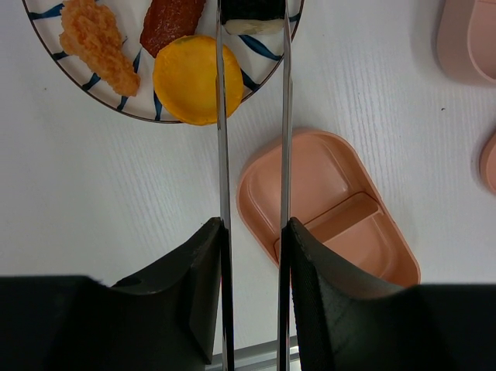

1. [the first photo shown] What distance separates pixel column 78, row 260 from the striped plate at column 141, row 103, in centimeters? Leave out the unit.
16.7
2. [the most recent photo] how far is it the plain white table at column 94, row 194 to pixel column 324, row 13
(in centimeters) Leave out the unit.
25.0
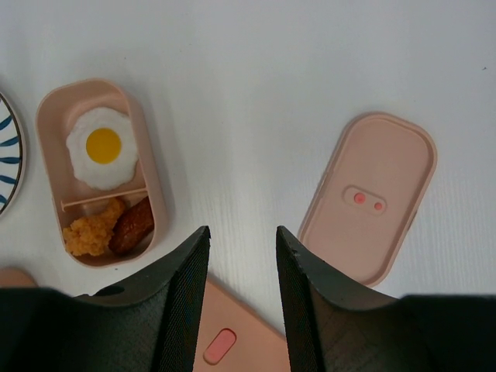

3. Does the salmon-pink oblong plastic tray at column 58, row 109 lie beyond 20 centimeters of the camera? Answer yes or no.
yes
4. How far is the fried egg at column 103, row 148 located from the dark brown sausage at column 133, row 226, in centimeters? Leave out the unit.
9.5
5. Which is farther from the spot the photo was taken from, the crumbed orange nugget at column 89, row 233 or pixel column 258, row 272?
pixel column 258, row 272
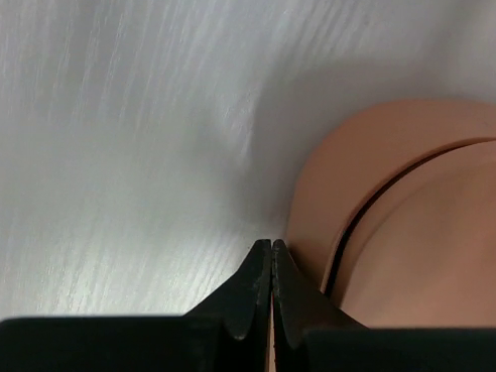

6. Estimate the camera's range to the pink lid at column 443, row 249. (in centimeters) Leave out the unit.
12.3
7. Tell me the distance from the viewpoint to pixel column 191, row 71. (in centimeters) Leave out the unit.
12.0
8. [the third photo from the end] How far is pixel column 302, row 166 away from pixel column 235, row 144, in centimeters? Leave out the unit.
6.1
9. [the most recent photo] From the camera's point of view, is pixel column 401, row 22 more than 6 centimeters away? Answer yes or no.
yes
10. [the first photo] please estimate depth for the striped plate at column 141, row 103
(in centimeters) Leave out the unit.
24.3
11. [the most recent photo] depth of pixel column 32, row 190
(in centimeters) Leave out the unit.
12.9
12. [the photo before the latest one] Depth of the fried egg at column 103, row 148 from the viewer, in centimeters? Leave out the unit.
33.6
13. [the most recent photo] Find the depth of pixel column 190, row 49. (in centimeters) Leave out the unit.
11.7
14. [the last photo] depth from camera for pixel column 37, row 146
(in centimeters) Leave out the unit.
12.2
